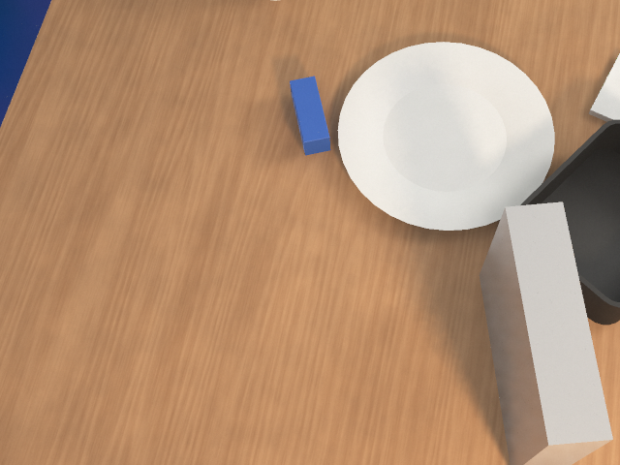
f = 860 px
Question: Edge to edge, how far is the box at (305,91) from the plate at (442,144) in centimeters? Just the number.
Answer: 1.0

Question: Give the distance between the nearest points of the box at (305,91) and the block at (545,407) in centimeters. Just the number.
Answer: 23.3

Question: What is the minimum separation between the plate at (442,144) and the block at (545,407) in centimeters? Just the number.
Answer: 5.1

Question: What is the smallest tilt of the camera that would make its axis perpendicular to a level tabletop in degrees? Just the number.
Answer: 23

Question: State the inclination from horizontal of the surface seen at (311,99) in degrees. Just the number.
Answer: 0

